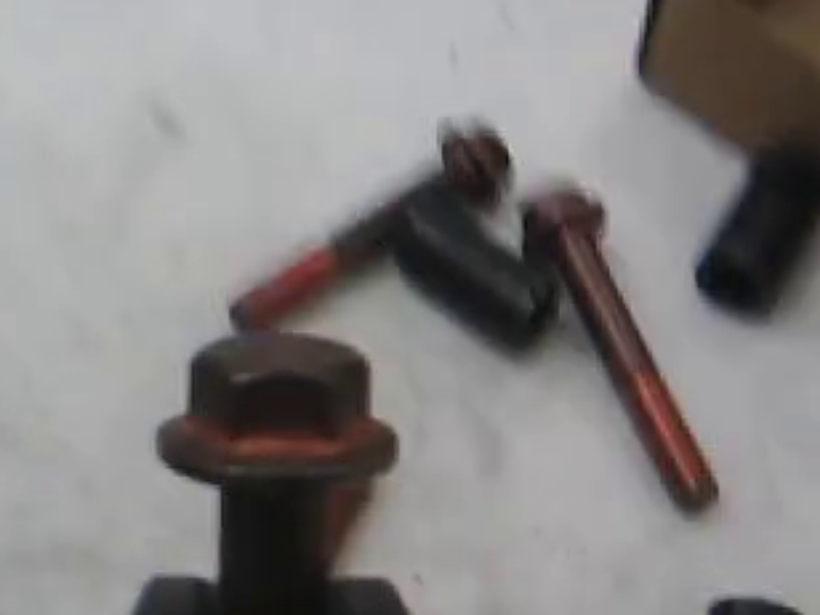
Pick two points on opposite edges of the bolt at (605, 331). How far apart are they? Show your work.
Physical size ≈ 7.2 cm
Edges: (549, 195), (677, 505)
Size in pixels = √((677 - 549)² + (505 - 195)²) = 335 px
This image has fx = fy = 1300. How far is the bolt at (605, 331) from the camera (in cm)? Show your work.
Distance = focal length · physical size / size in pixels = 1300 · 7.2 / 335 = 27.9 cm
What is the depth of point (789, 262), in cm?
28.6
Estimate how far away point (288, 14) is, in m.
0.341
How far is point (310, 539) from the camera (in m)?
0.104
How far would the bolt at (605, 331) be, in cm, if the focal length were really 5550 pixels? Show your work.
Distance = focal length · physical size / size in pixels = 5550 · 7.2 / 335 = 119.3 cm
